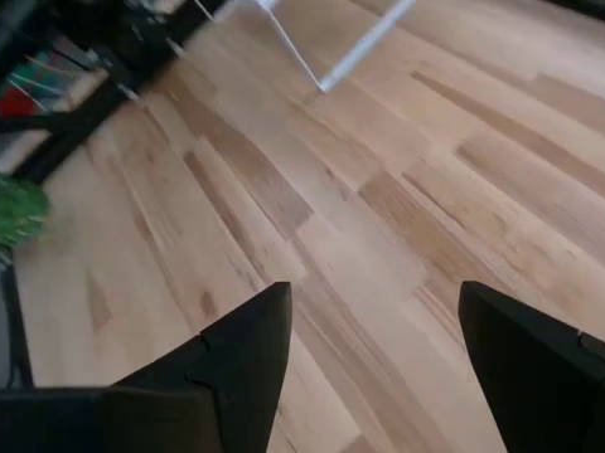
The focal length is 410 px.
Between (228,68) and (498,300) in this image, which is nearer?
(498,300)

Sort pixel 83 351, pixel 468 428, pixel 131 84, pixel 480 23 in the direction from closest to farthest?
pixel 468 428 < pixel 480 23 < pixel 83 351 < pixel 131 84

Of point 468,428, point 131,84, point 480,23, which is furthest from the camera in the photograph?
point 131,84

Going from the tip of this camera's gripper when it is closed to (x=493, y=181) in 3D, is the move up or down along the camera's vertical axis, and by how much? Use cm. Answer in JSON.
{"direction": "up", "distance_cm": 5.8}

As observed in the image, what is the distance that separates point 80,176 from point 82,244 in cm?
14.1

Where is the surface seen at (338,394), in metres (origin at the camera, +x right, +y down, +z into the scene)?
(0.031, 0.141, 0.341)

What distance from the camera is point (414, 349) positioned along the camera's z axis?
324mm

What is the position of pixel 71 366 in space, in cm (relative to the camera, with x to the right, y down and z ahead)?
(-27.6, 16.9, 51.8)

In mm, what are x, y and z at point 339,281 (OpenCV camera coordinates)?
(36, 51, 383)

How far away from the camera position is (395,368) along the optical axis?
32.6 cm

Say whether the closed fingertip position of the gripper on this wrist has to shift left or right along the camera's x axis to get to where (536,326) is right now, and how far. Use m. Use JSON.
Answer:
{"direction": "right", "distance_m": 0.022}

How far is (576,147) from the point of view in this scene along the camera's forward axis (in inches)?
12.62

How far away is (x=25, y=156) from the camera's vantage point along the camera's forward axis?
2.503ft

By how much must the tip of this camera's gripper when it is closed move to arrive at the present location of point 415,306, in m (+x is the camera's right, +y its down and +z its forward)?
(0.074, 0.049, 0.230)

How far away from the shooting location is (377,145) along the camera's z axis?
16.70 inches

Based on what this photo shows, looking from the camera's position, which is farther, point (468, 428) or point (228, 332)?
point (468, 428)

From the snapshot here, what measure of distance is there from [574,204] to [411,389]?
196 millimetres

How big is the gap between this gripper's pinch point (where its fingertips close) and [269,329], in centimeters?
3.7

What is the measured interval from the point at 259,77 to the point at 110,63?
0.976ft

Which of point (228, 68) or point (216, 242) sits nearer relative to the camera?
point (216, 242)

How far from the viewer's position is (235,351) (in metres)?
0.07

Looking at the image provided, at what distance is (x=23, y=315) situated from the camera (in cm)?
61.1

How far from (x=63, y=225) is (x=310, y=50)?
45.4 cm

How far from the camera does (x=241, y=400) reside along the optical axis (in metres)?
0.07

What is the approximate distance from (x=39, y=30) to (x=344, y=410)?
1.10m

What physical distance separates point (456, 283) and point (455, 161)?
11.9 cm

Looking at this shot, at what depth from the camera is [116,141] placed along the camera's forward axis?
68.2cm
